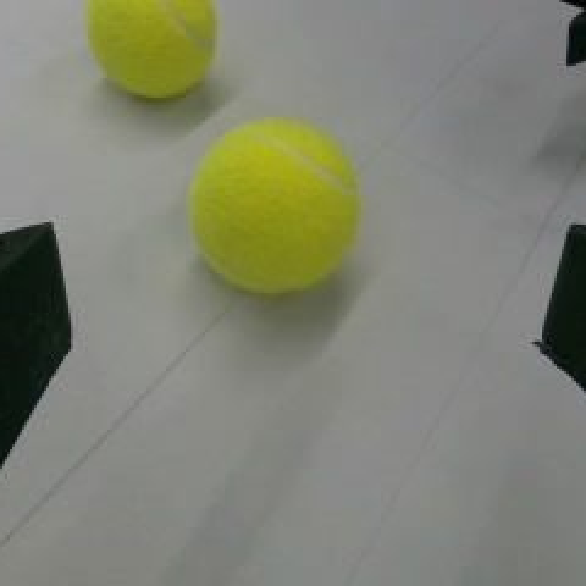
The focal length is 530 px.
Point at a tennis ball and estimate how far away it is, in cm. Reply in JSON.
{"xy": [272, 201], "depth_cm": 17.7}
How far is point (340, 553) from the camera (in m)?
0.166
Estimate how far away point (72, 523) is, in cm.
16.3
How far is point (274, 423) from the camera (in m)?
0.189
